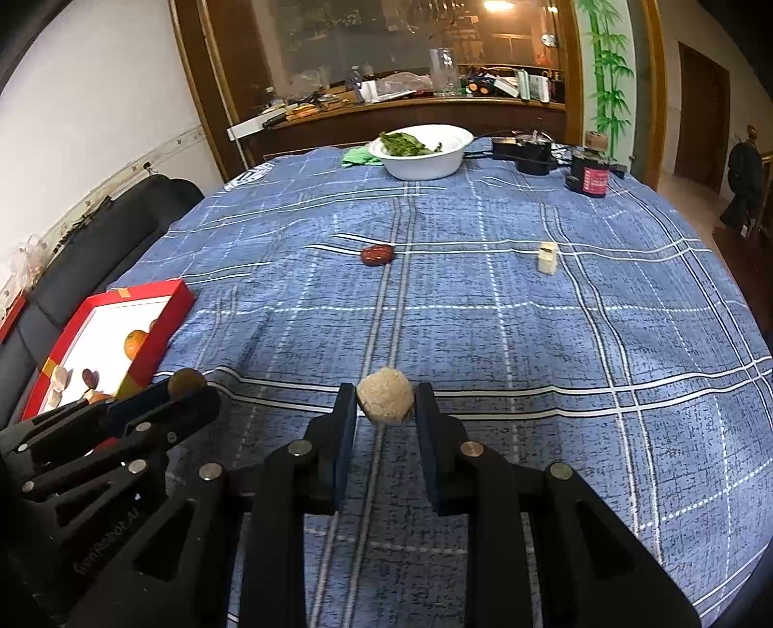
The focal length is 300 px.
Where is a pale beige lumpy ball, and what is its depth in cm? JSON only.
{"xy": [385, 401], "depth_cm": 11.1}
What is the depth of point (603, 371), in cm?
13.7
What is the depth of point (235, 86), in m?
0.783
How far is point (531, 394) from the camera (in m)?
0.140
